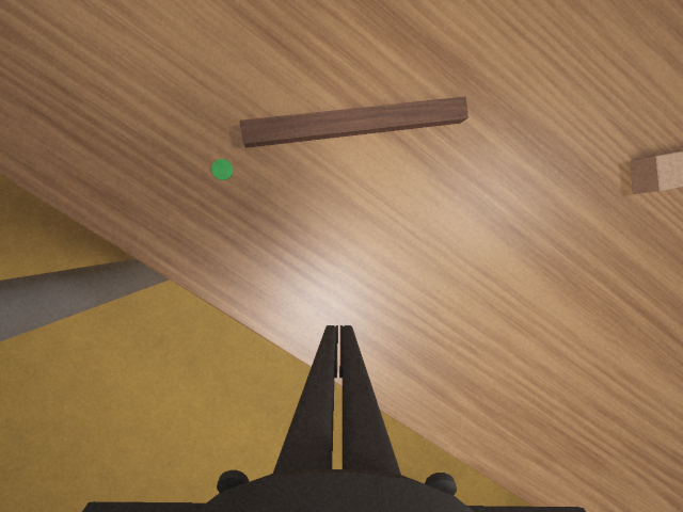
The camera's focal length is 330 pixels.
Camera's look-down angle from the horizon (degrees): 82
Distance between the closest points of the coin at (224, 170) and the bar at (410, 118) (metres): 0.02
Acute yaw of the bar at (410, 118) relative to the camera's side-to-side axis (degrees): 8
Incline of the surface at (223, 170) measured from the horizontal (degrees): 0
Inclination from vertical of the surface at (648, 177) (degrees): 0
